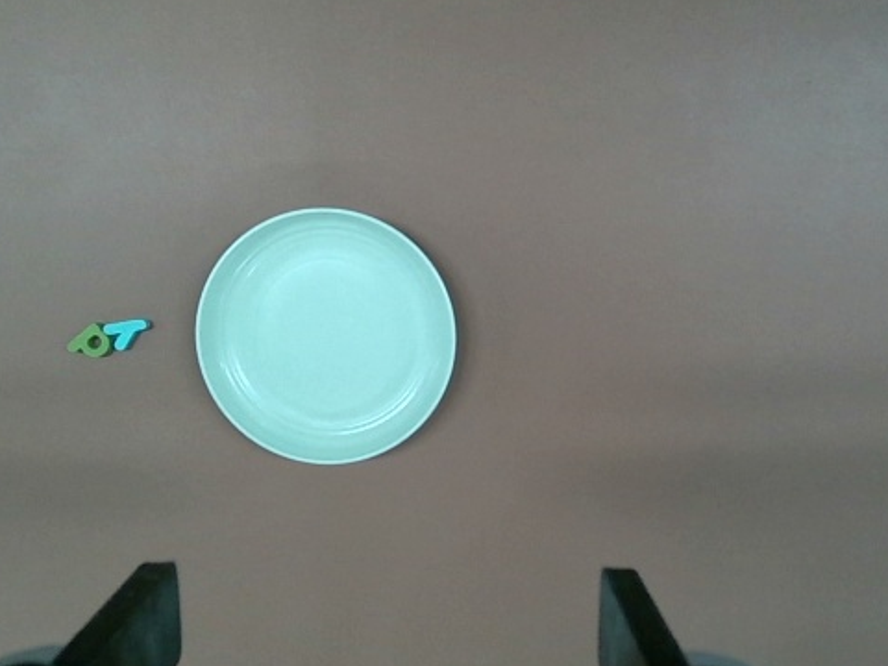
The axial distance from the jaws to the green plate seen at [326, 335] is 405 mm.
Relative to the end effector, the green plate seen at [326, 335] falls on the left.
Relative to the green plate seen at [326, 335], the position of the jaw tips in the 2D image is lower.
